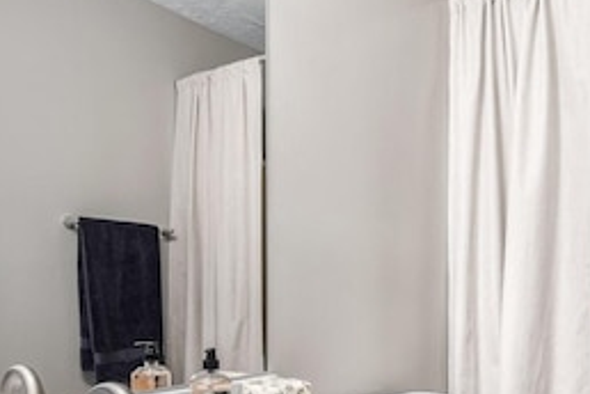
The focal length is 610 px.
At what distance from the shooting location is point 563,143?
67.4 inches

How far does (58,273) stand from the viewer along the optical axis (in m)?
1.08

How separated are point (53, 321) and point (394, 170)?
1.03 metres

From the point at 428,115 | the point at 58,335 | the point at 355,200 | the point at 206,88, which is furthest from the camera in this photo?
the point at 428,115

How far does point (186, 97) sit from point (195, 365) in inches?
20.9

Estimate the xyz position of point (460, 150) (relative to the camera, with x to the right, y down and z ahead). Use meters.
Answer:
(0.54, -0.14, 1.95)

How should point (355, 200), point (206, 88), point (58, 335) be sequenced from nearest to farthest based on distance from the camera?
point (58, 335) < point (206, 88) < point (355, 200)

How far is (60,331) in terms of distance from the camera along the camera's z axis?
1.07 m

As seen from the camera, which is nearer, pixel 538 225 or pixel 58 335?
pixel 58 335

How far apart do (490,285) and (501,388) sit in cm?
32

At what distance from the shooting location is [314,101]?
157 centimetres

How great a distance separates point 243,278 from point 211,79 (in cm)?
41

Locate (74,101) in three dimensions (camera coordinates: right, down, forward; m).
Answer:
(-0.36, -0.14, 1.14)

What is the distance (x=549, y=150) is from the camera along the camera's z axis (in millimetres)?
1754

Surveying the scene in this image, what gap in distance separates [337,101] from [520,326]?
821mm

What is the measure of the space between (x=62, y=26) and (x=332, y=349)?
2.92ft

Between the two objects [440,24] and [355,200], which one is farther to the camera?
[440,24]

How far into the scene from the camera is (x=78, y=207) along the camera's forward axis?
113 cm

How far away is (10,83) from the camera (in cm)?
108

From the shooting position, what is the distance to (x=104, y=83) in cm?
119

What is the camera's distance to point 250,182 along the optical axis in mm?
1385

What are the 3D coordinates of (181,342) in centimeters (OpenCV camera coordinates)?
(-22, 30, 124)
